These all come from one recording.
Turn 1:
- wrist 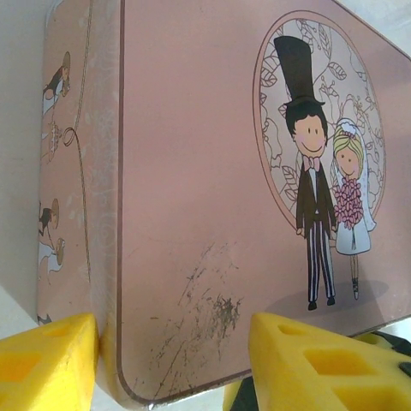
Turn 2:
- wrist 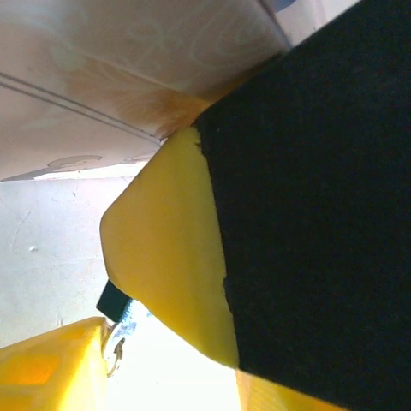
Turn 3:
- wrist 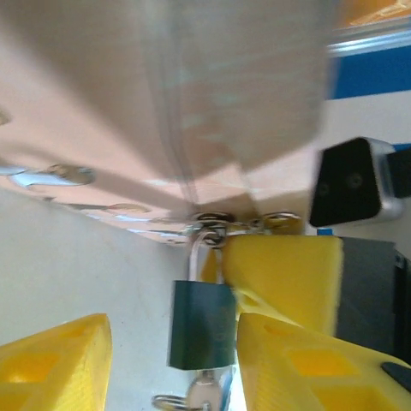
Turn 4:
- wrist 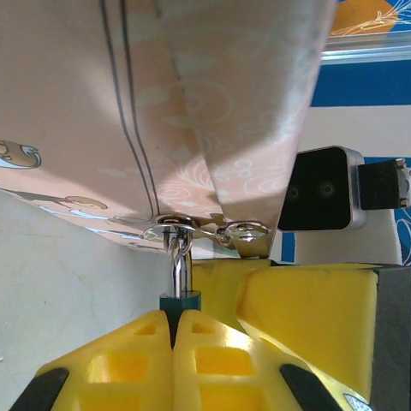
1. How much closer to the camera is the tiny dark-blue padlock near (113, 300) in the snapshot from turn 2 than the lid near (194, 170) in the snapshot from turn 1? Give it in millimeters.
32
